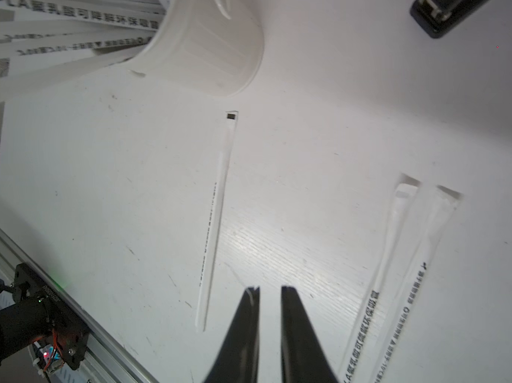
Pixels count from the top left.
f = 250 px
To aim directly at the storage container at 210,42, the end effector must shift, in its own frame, up.
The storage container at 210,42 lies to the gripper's left.
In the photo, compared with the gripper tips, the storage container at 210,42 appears higher.
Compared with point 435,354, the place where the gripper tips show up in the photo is higher.
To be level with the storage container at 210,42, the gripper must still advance 13.6 cm.
